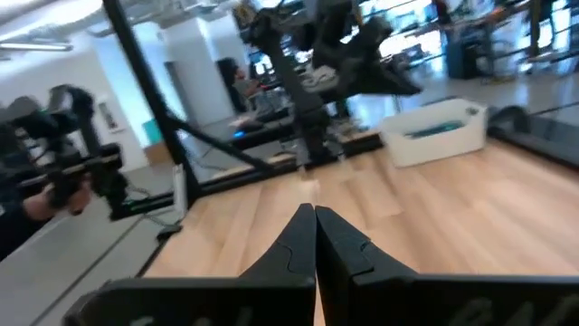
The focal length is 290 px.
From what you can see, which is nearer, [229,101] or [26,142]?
[26,142]

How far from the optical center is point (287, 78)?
0.736m

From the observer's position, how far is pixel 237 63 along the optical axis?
17.369ft

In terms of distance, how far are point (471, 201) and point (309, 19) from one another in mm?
401

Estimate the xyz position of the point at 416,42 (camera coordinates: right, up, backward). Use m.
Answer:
(1.958, 1.859, -4.429)

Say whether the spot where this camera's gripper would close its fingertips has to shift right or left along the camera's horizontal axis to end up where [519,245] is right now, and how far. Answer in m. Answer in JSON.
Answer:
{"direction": "right", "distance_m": 0.266}

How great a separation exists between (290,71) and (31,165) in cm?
59.8

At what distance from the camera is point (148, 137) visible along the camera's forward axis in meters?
4.932

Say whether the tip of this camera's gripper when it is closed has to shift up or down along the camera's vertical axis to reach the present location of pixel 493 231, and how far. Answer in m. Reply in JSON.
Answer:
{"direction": "down", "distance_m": 0.068}

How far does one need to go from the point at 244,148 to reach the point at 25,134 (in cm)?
63.5

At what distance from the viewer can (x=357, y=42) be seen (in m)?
0.496

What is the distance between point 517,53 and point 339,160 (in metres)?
4.389

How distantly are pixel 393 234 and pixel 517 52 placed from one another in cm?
464.1

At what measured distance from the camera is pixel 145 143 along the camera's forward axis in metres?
4.937

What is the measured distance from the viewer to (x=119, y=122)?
15.271 feet

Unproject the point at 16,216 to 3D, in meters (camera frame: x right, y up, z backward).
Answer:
(-0.554, -0.106, -0.597)

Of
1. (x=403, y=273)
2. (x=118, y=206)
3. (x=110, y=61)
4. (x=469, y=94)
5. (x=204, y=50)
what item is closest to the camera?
(x=403, y=273)

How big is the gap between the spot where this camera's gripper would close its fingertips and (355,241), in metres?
0.035

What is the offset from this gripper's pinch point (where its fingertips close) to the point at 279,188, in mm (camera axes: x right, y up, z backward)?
(-31, -39, -601)

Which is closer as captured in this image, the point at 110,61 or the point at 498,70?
the point at 498,70

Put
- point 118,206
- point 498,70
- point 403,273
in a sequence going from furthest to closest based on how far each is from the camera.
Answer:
point 498,70 → point 118,206 → point 403,273

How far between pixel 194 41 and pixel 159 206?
4.999m

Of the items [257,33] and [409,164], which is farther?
[257,33]

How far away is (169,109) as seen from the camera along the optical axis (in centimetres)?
74.0

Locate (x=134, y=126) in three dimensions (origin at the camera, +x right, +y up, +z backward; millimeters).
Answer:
(-2506, 629, -4787)

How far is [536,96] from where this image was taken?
282.8 cm

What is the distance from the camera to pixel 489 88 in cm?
346.1
